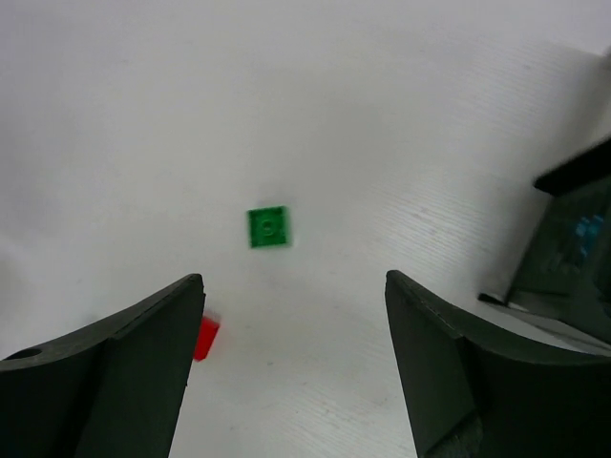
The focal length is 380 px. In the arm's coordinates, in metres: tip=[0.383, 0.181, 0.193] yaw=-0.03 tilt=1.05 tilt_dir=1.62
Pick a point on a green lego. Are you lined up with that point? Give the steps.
Green lego: at (268, 223)
Spot straight below the gripper: (333, 288)
Error right in the image ≈ -0.049 m
Error up in the image ≈ 0.052 m
Image right, in the arm's axes = (cos(yaw), sin(yaw)) = (cos(-0.03), sin(-0.03)) = (1.000, -0.030)
Image up, in the arm's axes = (-sin(yaw), cos(yaw)) = (0.030, 1.000)
Move = error right * image right + error up * image up = -0.049 * (1.000, -0.030) + 0.052 * (0.030, 1.000) = (-0.047, 0.053) m
New position = tip + move = (0.383, 0.181) + (-0.047, 0.053) = (0.336, 0.234) m
Distance to move = sqrt((-0.047)^2 + 0.053^2) = 0.071 m
Lined up (within 0.02 m)? 0.071 >= 0.02, so no
